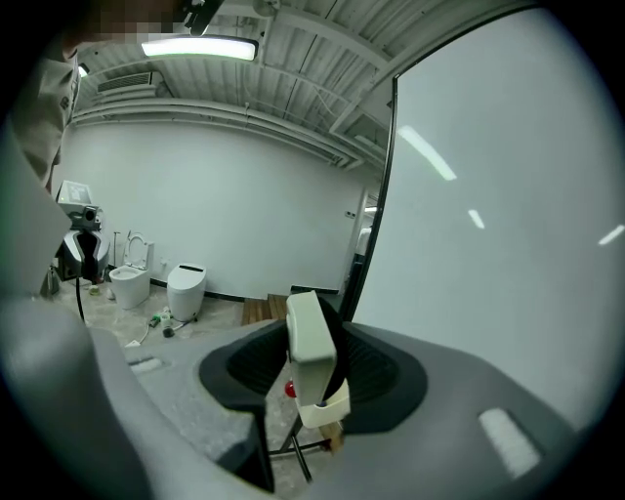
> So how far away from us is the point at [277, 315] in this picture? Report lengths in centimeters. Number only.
168.7
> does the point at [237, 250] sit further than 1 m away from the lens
Yes
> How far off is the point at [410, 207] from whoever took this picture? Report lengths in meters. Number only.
0.208
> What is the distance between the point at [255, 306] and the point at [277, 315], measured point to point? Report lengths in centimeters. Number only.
48.1
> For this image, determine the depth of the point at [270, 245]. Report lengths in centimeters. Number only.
216.0
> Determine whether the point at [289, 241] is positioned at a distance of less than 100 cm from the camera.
No
